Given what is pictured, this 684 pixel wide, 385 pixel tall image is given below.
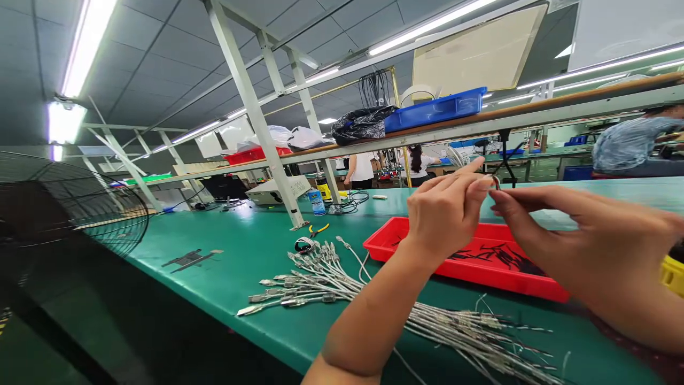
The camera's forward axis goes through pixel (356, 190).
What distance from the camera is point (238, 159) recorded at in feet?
2.954

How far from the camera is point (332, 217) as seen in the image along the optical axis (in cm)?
103.3

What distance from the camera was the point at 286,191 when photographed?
2.456 ft

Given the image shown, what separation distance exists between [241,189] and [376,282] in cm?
226.6

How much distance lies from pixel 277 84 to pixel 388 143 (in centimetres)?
69.2

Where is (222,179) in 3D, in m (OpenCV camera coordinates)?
(-1.410, -0.151, 1.768)

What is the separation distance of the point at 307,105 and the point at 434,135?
2.650 ft

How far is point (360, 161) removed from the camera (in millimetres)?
2687

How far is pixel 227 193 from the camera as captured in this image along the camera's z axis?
6.482ft

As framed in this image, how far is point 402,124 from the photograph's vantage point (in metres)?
0.452

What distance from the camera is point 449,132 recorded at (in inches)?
17.02

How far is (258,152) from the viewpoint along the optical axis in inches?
31.98

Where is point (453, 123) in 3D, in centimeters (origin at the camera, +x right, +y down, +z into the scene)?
(24.7, -22.4, 42.2)

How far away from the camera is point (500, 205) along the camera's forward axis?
0.147m

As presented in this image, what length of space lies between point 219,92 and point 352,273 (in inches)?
209.31

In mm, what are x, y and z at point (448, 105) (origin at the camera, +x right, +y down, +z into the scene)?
(218, -266, 393)

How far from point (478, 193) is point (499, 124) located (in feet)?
1.288
